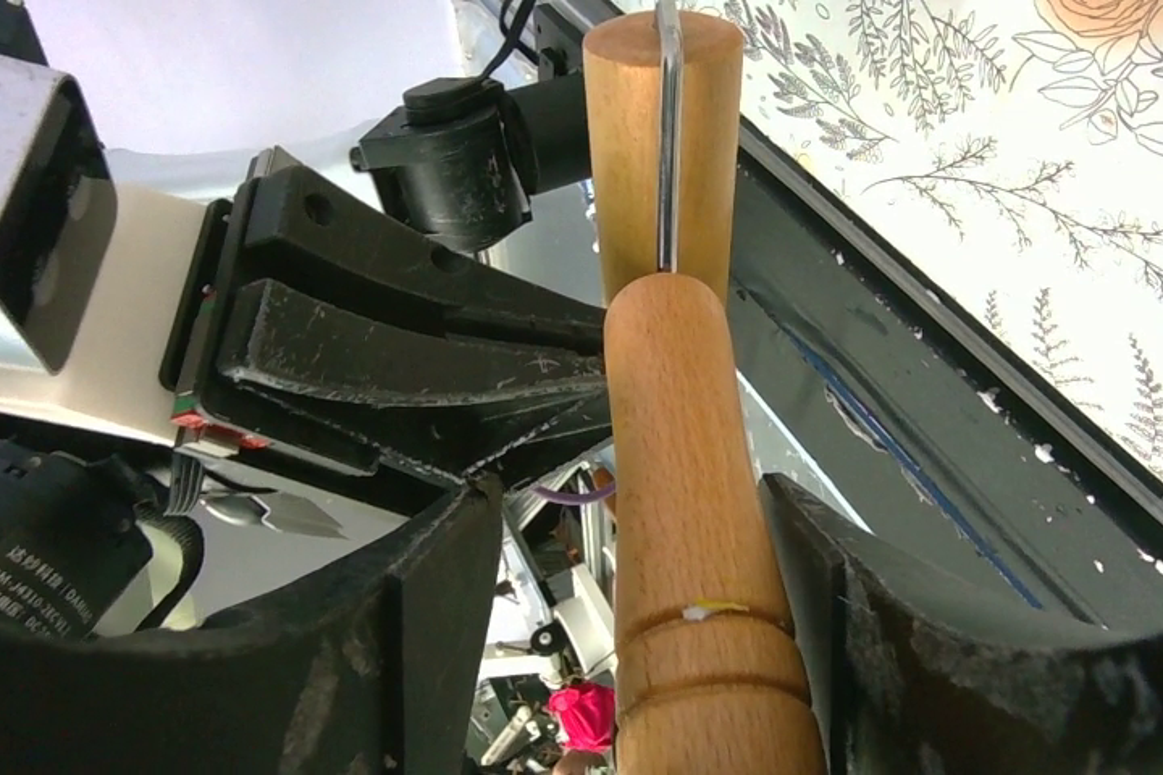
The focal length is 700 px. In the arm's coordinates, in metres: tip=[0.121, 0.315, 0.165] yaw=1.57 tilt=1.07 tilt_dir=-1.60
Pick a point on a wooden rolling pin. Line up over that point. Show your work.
Wooden rolling pin: at (714, 703)
Where the gripper would land: (1120, 257)
Offset right in the picture: about 0.054 m, ignoring height (the point only appears left of the landing spot because of the viewpoint)
Offset up in the picture: about 0.029 m, ignoring height (the point only appears below the landing spot because of the viewpoint)
Picture right, in the arm's axes = (cos(yaw), sin(yaw)) = (cos(1.57), sin(1.57)) = (0.001, 1.000)
Picture up, in the arm's axes = (-sin(yaw), cos(yaw)) = (-1.000, 0.001)
Move = offset right * picture right + offset up * picture up = 0.054 * (0.001, 1.000) + 0.029 * (-1.000, 0.001) = (-0.029, 0.054) m
Target = tip + move = (0.121, 0.315) + (-0.029, 0.054) = (0.092, 0.369) m
Distance to move = sqrt((-0.029)^2 + 0.054^2) = 0.061 m
Lined up to begin with (within 0.02 m)? 0.061 >= 0.02, so no
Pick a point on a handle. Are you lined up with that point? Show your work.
Handle: at (624, 39)
Where the gripper would land: (1120, 257)
Offset right in the picture: about -0.080 m
Offset up in the picture: about 0.055 m
Picture right, in the arm's axes = (cos(yaw), sin(yaw)) = (cos(1.57), sin(1.57)) = (0.001, 1.000)
Picture up, in the arm's axes = (-sin(yaw), cos(yaw)) = (-1.000, 0.001)
Move = offset right * picture right + offset up * picture up = -0.080 * (0.001, 1.000) + 0.055 * (-1.000, 0.001) = (-0.055, -0.080) m
Target = tip + move = (0.121, 0.315) + (-0.055, -0.080) = (0.066, 0.235) m
Distance to move = sqrt((-0.055)^2 + (-0.080)^2) = 0.097 m
Lined up (within 0.02 m)? 0.097 >= 0.02, so no
